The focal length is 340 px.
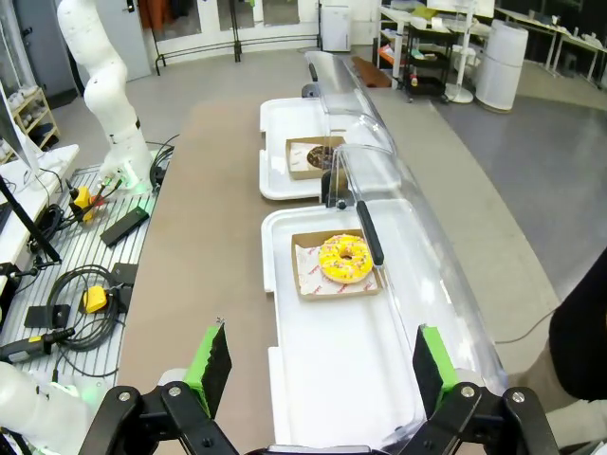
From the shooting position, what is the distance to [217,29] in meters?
3.704

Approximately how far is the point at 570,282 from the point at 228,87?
10.744 ft

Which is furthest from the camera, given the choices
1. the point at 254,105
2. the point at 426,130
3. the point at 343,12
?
the point at 343,12

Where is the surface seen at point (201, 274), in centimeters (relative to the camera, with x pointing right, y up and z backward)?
(-18.3, -7.0, -59.5)

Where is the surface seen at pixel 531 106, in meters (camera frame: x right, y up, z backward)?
(2.445, 1.385, -2.944)

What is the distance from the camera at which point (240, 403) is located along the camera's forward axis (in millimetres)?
438

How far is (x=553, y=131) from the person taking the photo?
2609 mm

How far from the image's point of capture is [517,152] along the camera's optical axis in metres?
2.327

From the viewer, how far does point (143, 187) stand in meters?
0.978

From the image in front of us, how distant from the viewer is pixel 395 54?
2.841 metres

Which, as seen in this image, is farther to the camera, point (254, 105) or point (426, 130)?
point (426, 130)

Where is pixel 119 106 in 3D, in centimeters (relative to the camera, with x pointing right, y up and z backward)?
(-51.4, 36.1, -82.1)

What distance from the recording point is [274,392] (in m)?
0.427

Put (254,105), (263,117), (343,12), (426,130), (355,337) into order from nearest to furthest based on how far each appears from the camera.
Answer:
(355,337) → (263,117) → (254,105) → (426,130) → (343,12)

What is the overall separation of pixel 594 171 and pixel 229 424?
327.9 centimetres

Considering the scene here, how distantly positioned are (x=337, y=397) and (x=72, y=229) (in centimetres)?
91.8

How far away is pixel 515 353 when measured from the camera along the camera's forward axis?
1.289 meters

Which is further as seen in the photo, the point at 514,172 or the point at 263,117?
the point at 514,172

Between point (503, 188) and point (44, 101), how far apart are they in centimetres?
412.1

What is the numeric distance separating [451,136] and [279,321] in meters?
2.447

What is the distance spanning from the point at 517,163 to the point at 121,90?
2547 mm

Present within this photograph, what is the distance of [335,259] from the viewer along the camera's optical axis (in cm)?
56.5

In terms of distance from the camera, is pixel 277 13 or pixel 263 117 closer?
pixel 263 117
